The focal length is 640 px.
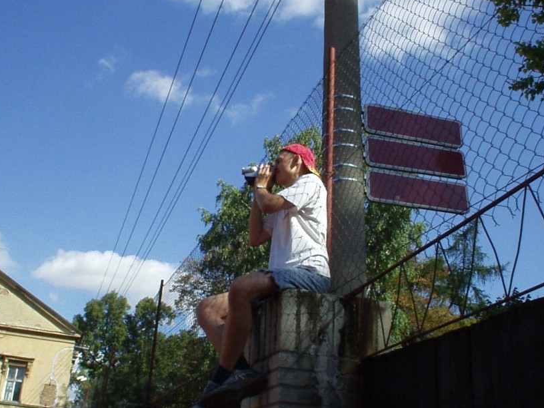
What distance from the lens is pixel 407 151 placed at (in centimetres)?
379

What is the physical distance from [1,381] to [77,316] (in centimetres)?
1375

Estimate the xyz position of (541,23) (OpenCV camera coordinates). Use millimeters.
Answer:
(1490, -999, 3583)

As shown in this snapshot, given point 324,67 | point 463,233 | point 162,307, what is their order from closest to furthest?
point 463,233 < point 324,67 < point 162,307

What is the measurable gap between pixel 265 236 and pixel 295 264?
397 millimetres

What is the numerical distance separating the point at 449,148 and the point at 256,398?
166cm

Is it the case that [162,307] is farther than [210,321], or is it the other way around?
[162,307]

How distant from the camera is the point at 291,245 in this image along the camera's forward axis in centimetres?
338

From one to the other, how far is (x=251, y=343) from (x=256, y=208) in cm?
76

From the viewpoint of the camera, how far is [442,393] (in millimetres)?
2683

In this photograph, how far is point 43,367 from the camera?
96.7ft

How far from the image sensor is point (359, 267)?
4072 mm

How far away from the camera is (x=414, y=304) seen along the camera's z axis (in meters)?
3.05

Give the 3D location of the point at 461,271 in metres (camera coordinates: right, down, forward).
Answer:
(0.94, 0.33, 3.20)

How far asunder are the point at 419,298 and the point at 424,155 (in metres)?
8.26

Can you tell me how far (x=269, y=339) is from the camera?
3317mm

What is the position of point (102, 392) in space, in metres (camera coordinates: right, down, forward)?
(-3.21, 3.57, 12.00)

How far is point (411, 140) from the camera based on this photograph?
3.71 m

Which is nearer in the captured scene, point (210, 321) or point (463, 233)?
point (463, 233)

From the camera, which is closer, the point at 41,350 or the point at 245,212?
the point at 245,212

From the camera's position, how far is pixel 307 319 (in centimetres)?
325

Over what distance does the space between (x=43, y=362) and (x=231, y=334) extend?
95.4 feet

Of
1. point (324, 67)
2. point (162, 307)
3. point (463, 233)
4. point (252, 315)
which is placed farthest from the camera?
point (162, 307)
